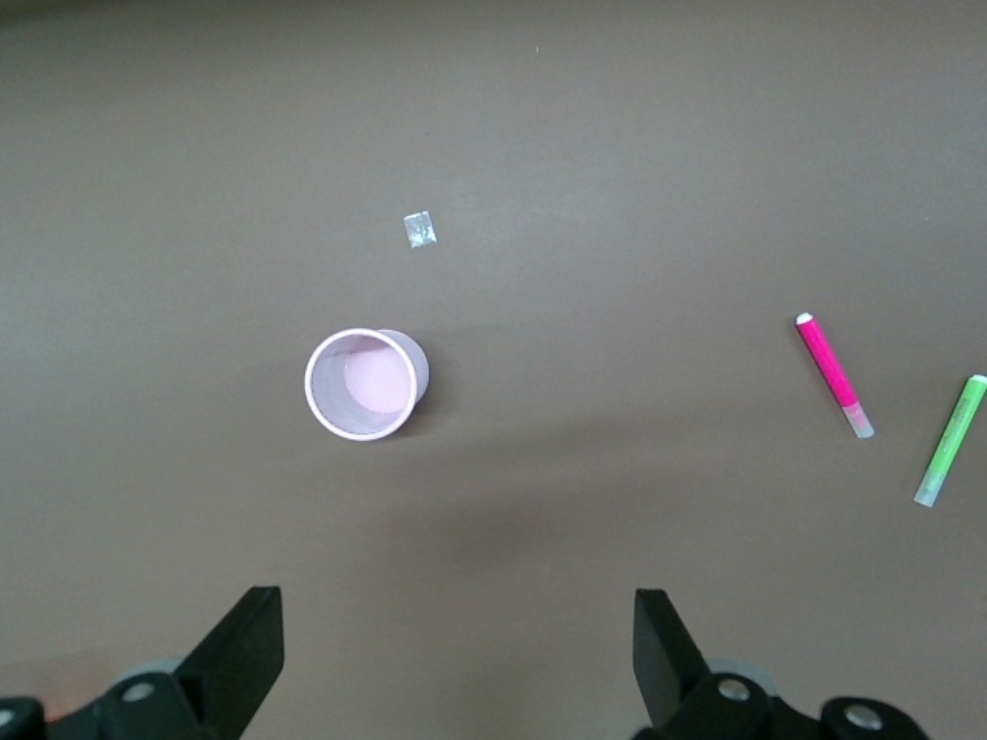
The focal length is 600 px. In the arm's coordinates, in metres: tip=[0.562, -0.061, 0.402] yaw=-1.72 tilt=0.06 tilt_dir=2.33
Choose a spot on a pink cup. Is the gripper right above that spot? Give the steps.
Pink cup: pixel (363, 386)
Going straight down, the gripper lands at: (504, 383)
Offset right in the image ≈ -0.135 m
Offset up in the image ≈ -0.001 m
Image right, in the arm's axes = (cos(yaw), sin(yaw)) = (cos(-1.72), sin(-1.72)) = (-0.149, -0.989)
Image up, in the arm's axes = (-sin(yaw), cos(yaw)) = (0.989, -0.149)
Move = offset right * image right + offset up * image up = -0.135 * (-0.149, -0.989) + (-0.001) * (0.989, -0.149) = (0.019, 0.134) m
New position = tip + move = (0.562, -0.061) + (0.019, 0.134) = (0.581, 0.073) m
Distance to move = sqrt(0.019^2 + 0.134^2) = 0.135 m
Lined up (within 0.02 m)? 0.135 >= 0.02, so no
